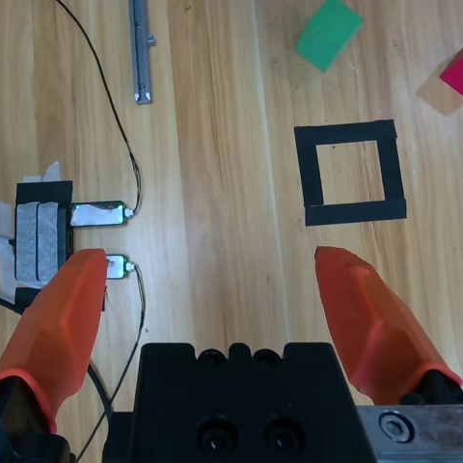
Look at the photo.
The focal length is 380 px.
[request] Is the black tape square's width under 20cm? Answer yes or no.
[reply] yes
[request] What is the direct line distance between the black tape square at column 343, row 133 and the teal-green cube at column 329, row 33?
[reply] 9.5cm
